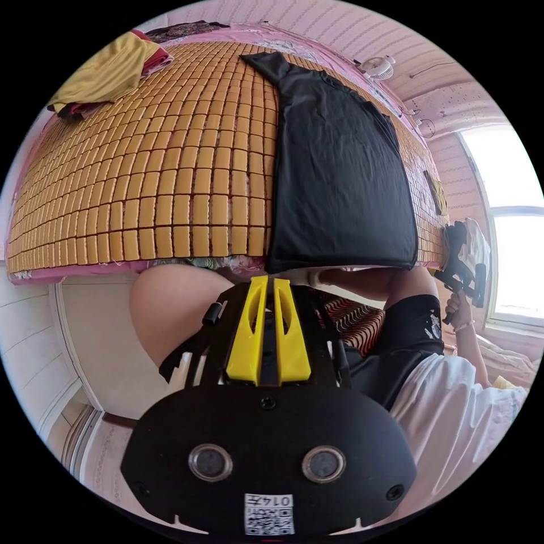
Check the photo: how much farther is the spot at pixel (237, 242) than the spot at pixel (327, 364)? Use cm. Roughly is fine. 15
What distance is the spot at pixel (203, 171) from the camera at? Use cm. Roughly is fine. 18
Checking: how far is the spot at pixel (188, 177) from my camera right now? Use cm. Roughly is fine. 17
